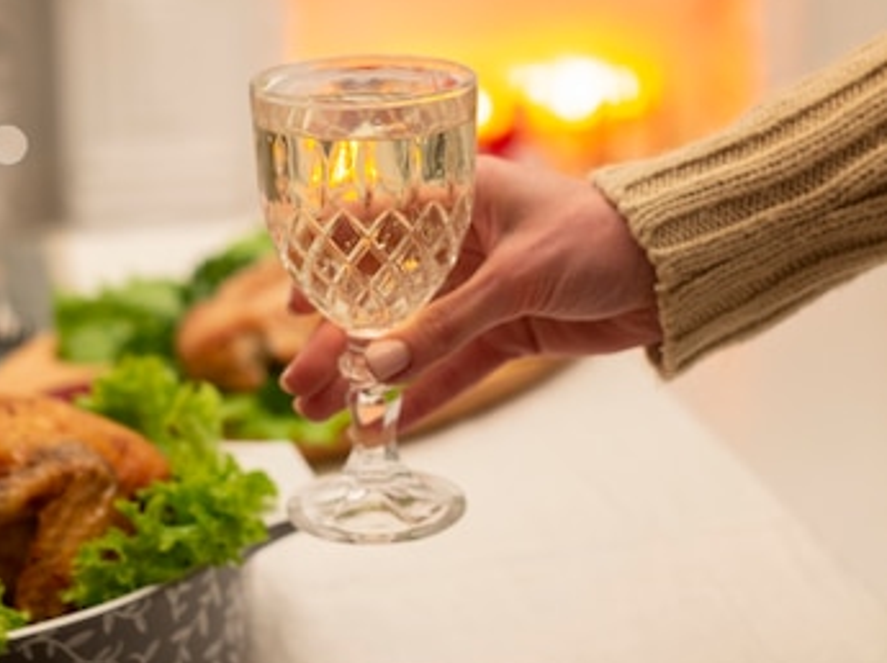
1. Out of the crystal wine glass near (368, 247) and the wooden cutting board near (75, 379), which one is the farther away? Answer in JSON.
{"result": "wooden cutting board"}
2. What is the depth value of pixel (404, 127)? Answer in centimeters. No need to be exact. Answer in JSON.
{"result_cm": 111}
3. How much distance separates the camera from pixel (734, 245)? Answer in centimeters. No need to be exact. Answer in JSON.
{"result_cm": 121}
4. Looking at this photo, what's the depth of pixel (320, 142)? Answer in centimeters. No need to be exact. Answer in JSON.
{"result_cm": 112}
5. Find the real distance, not the image one, between the crystal wine glass near (368, 247) and pixel (404, 127). Answer in centimeters. No need to be exact. Answer in JSON.
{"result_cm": 5}
